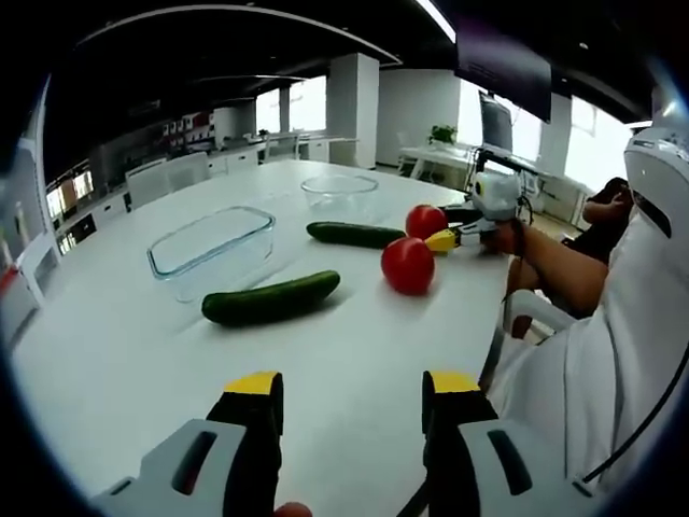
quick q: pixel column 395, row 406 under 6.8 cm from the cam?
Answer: no
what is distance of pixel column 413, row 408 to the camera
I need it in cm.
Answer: 15.3 cm
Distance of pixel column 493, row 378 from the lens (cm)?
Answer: 24.0 cm
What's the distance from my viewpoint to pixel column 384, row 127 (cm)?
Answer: 429.9 cm
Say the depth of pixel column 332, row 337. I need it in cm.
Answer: 21.7 cm
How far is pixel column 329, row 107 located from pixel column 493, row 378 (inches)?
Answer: 187.4 in
